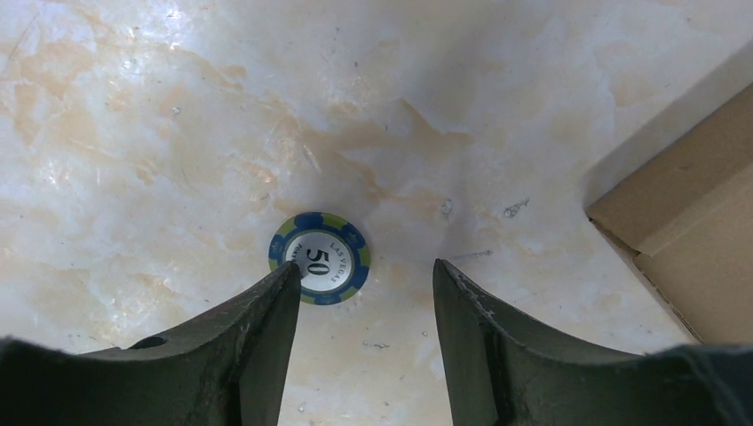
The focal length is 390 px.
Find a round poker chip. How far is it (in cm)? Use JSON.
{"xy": [317, 240], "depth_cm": 14.8}
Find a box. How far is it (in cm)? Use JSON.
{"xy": [673, 215], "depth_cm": 11.0}
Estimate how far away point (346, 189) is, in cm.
14.2
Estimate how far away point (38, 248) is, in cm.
15.6
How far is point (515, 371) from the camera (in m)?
0.066
